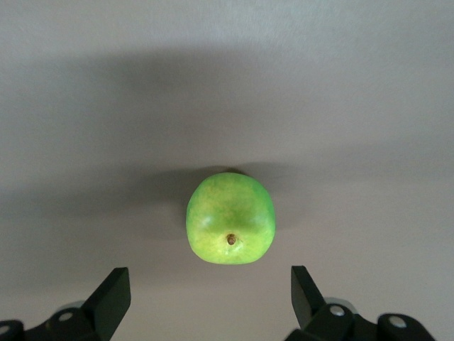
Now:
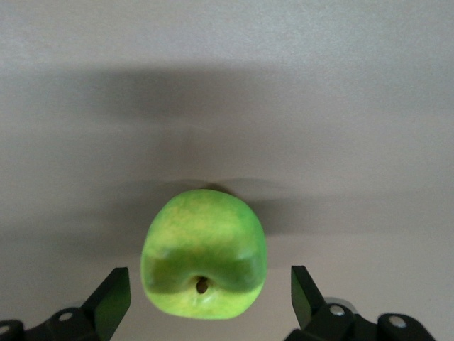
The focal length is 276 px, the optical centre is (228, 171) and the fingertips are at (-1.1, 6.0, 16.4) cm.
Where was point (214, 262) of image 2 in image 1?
[239, 222]
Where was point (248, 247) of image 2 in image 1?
[262, 210]
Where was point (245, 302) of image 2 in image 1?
[262, 248]
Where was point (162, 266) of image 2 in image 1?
[204, 227]
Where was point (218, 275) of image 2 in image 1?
[242, 231]
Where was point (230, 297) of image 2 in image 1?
[251, 245]
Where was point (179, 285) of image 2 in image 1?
[216, 239]
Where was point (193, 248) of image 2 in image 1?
[225, 212]
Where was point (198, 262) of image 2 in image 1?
[229, 222]
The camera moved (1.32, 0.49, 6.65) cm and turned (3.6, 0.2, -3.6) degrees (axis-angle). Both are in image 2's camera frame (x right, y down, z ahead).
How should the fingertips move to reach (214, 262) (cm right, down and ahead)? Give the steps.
Same point in image 1: (239, 222)
Lens distortion: small
With the camera's turn undone = (239, 222) rotated by (-3.6, -0.2, 3.6) degrees = (234, 241)
Disparity in y = 241 - 262 = -21 px
Pixels from centre = 241 - 171 = 70 px
Depth = (focal length * move down - pixels from centre * move ahead) / disparity = (276 * 0.49 - 70 * 6.65) / (-21) = (135.24 - 465.5) / (-21) = -330.26 / (-21) = 15.7 cm
Right of the camera = (x - centre x) * depth / focal length = (214 - 228) * 15.7 / 276 = -0.8 cm
Down from the camera = (y - centre y) * depth / focal length = (262 - 171) * 15.7 / 276 = 5.2 cm
Offset = (right, down, depth) - fingertips = (-0.8, 5.2, 15.7) - (-1.1, 6.0, 16.4) = (0.3, -0.8, -0.7) cm
Between the fingers? yes
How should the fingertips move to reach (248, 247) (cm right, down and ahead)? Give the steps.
Same point in image 1: (262, 210)
Lens distortion: small
With the camera's turn undone = (262, 210) rotated by (-3.6, -0.2, 3.6) degrees = (258, 230)
Disparity in y = 230 - 247 = -17 px
Pixels from centre = 230 - 171 = 59 px
Depth = (focal length * move down - pixels from centre * move ahead) / disparity = (276 * 0.49 - 59 * 6.65) / (-17) = (135.24 - 392.35) / (-17) = -257.11 / (-17) = 15.1 cm
Right of the camera = (x - centre x) * depth / focal length = (248 - 228) * 15.1 / 276 = 1.1 cm
Down from the camera = (y - centre y) * depth / focal length = (247 - 171) * 15.1 / 276 = 4.2 cm
Offset = (right, down, depth) - fingertips = (1.1, 4.2, 15.1) - (-1.1, 6.0, 16.4) = (2.2, -1.8, -1.3) cm
Between the fingers? no
